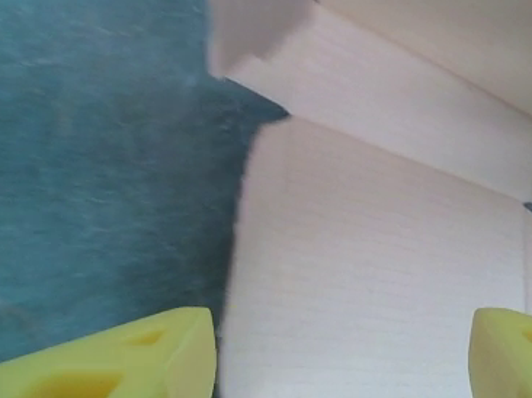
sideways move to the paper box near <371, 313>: 0.011 m to the right
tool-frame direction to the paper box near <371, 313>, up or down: down
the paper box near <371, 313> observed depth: 0.201 m
